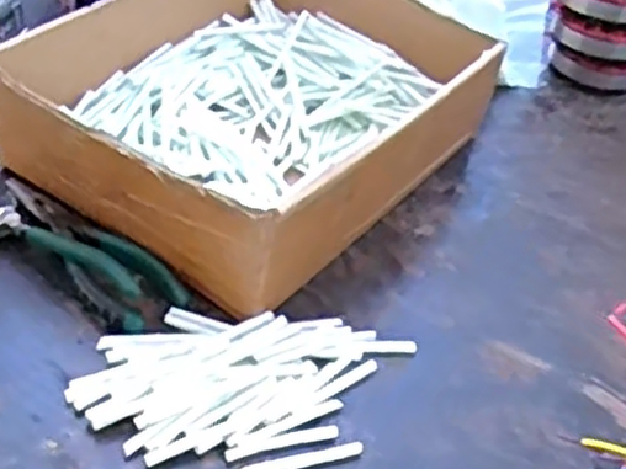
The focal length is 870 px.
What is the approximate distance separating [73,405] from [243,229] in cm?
13.2

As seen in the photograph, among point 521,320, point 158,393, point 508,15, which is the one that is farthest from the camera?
point 508,15

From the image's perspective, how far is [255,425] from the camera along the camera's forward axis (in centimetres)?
47.3

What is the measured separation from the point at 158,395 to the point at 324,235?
0.489 feet

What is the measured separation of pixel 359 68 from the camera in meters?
0.72

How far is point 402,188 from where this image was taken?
2.078 ft

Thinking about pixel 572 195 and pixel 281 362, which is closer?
pixel 281 362

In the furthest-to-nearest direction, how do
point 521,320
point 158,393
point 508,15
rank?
1. point 508,15
2. point 521,320
3. point 158,393

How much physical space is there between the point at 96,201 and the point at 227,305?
11.8cm

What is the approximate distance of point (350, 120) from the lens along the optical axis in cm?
69.0

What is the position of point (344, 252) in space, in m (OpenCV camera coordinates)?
(0.021, 0.012, 0.598)

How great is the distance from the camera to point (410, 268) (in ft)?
1.97

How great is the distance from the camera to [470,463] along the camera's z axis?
48.1 cm

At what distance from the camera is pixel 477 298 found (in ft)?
1.92

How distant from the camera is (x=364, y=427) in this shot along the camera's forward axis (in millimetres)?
487

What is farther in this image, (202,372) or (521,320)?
(521,320)

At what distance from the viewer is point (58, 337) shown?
19.77 inches

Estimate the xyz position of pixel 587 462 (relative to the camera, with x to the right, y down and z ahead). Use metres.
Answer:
(0.149, 0.124, 0.492)

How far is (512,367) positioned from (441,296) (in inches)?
2.65

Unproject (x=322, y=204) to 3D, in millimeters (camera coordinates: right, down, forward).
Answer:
(5, -17, 514)

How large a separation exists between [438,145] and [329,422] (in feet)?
0.81

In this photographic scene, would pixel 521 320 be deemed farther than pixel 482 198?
No

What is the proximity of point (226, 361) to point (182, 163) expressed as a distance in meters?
0.18
